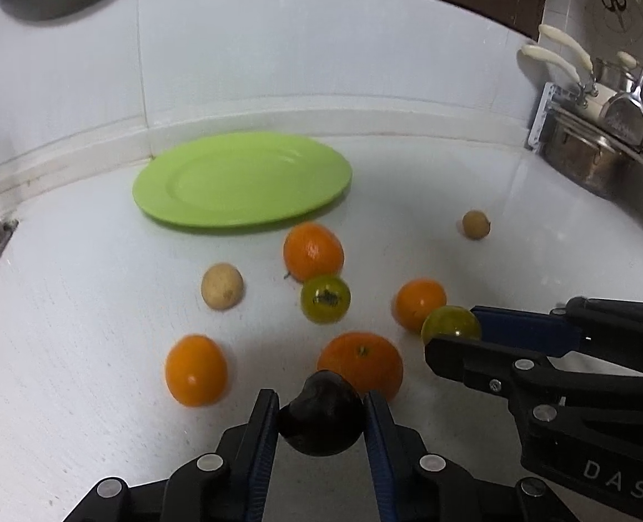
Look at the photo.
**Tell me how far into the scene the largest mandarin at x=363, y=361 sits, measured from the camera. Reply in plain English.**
Its depth is about 14.6 cm.

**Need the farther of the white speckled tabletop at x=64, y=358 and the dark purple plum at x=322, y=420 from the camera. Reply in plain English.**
Looks like the white speckled tabletop.

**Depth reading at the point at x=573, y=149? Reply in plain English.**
Close to 49.1 cm.

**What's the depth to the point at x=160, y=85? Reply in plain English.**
The depth is 35.6 cm.

